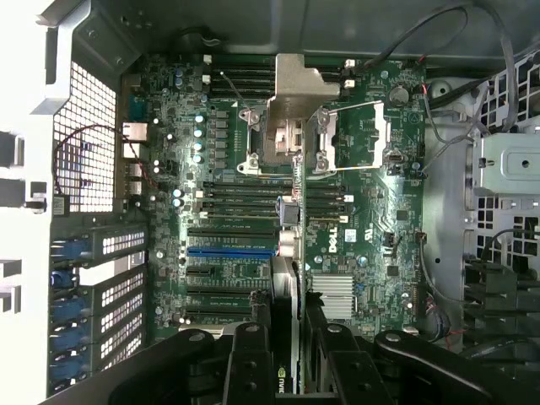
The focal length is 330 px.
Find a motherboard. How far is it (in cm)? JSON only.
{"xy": [220, 202], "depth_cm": 33.7}
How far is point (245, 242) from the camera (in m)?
0.340
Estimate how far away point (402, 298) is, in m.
0.337
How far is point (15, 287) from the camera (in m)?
0.324
